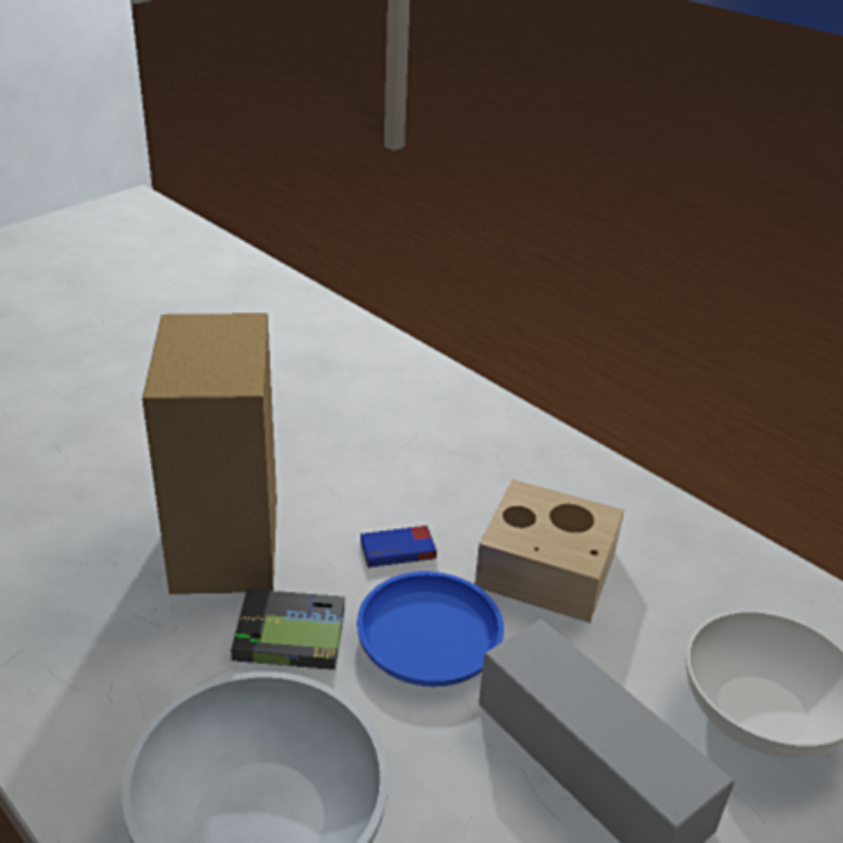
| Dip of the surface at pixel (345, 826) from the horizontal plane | 33 deg |
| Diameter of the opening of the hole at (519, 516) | 25 millimeters |
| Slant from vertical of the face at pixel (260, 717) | 44 deg |
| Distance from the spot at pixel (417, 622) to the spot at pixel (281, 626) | 94 millimeters |
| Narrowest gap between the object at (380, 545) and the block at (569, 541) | 35 millimeters |
